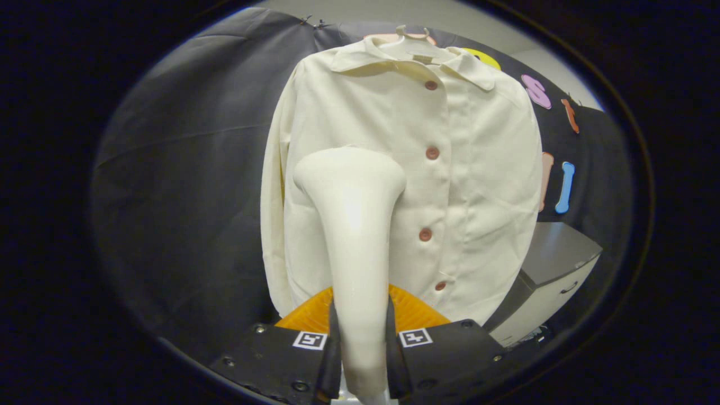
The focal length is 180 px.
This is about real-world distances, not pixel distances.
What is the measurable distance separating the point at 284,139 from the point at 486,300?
15.37 inches

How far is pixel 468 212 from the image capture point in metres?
0.188

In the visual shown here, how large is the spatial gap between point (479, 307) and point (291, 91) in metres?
0.463

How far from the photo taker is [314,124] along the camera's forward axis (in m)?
0.189

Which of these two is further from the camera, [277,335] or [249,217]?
[249,217]

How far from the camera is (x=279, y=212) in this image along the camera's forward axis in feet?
0.759

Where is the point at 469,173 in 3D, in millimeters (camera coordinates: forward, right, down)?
(179, 117, -47)

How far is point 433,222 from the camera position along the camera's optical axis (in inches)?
7.60

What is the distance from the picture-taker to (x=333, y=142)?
0.623 feet

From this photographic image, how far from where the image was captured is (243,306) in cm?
32.7

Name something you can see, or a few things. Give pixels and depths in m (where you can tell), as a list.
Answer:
- dark booth wall (185, 169)
- grey-topped cabinet (554, 264)
- shirt (416, 169): 0.186 m
- hanger (412, 47)
- garment steamer (354, 225)

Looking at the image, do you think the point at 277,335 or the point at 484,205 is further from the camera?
the point at 484,205

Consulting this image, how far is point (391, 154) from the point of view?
7.34 inches

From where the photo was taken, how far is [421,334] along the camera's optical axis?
62 mm

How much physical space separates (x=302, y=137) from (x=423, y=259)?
218 mm

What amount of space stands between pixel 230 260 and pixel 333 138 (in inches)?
14.45

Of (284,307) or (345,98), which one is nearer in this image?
(345,98)

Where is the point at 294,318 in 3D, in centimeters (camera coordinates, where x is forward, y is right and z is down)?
(8.4, -4.1, 7.3)
